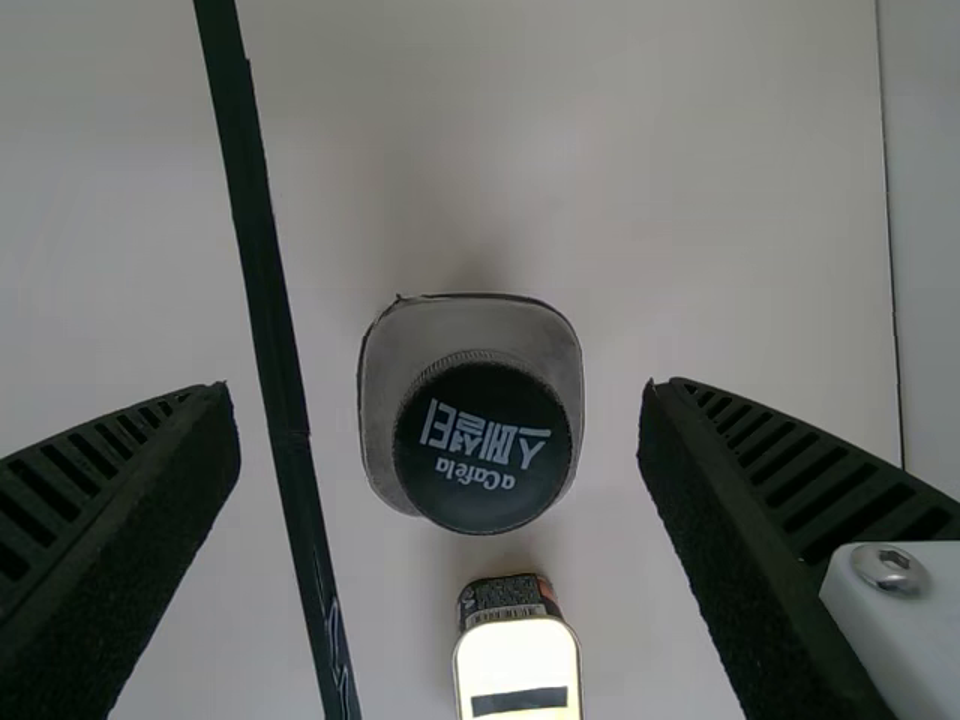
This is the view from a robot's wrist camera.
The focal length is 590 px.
Camera distance of the black cap located at (482, 434)? No need to be exact.
Answer:
12 centimetres.
width of the black cap located at (482, 434)? No need to be exact.
Answer:
4 centimetres.
